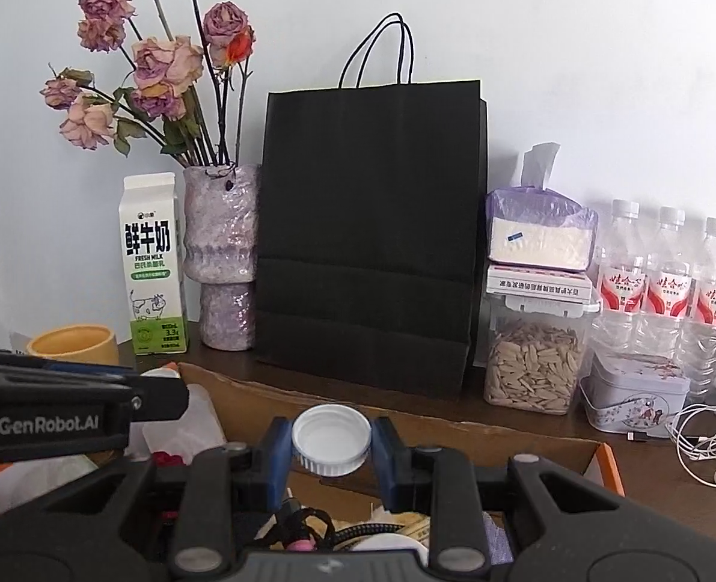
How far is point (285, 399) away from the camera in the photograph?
308mm

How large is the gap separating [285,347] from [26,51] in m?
1.023

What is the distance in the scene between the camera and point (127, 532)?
59mm

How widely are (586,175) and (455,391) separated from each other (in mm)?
291

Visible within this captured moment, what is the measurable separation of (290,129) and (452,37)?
0.765ft

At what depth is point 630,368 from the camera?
0.377 m

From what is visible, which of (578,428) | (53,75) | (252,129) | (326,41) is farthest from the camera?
(53,75)

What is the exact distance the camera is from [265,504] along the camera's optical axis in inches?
3.39

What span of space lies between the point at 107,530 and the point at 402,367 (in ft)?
1.393

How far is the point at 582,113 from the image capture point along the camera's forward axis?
1.465 ft

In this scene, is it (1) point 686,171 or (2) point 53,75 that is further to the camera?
(2) point 53,75

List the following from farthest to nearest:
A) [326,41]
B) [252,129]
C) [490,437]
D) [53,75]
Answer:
[53,75]
[252,129]
[326,41]
[490,437]

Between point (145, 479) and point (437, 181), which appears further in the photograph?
point (437, 181)

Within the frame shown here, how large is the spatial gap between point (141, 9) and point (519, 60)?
630 mm

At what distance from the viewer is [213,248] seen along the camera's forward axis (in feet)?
1.694

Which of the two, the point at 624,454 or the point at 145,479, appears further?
the point at 624,454

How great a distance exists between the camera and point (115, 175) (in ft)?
2.350

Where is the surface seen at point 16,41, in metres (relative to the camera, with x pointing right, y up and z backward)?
(-0.873, 0.684, -0.774)

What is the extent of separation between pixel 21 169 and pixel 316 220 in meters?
0.877

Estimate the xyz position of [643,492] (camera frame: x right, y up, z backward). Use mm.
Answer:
(235, -157, -281)

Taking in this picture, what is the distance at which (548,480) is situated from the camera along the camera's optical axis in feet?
0.257

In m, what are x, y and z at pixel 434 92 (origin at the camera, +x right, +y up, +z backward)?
(0.077, 0.196, -0.407)

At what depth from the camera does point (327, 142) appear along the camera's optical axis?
46.6 centimetres
